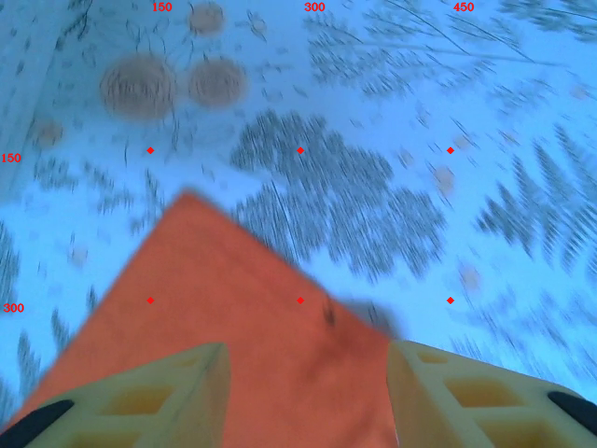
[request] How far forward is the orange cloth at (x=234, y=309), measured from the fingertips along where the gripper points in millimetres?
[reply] 82
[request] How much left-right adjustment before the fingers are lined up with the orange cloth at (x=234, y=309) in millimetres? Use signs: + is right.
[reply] -37
